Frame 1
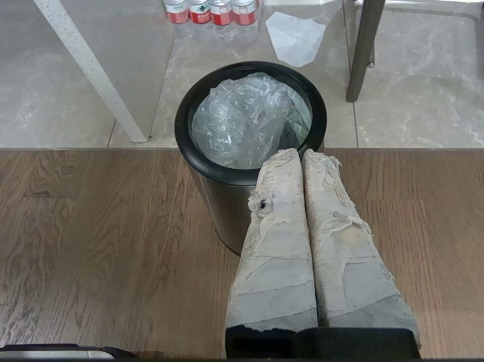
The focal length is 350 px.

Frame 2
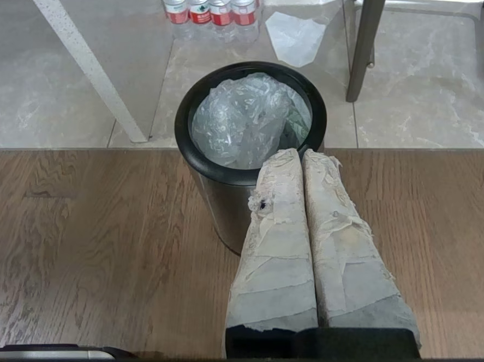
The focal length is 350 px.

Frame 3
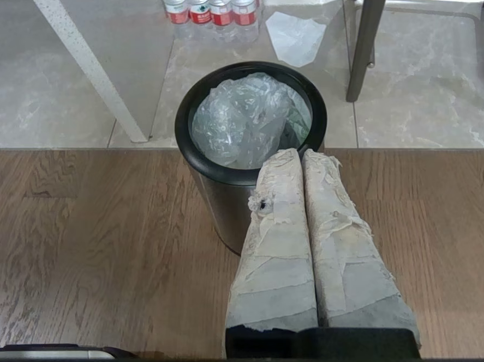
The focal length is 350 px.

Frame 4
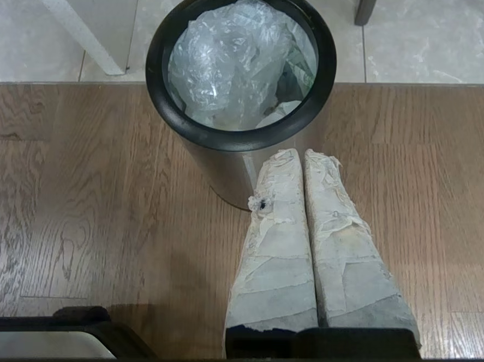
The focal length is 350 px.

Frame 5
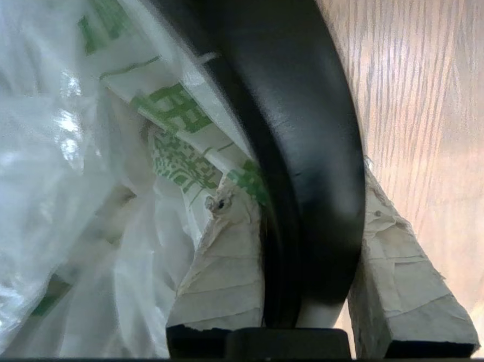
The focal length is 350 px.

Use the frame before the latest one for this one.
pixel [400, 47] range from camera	0.732 m.
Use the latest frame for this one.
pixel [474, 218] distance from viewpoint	0.552 m.
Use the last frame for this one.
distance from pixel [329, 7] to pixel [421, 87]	0.161 m.
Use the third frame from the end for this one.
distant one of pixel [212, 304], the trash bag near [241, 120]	Pixel [212, 304].
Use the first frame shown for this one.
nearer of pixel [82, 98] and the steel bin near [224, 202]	The steel bin near [224, 202].
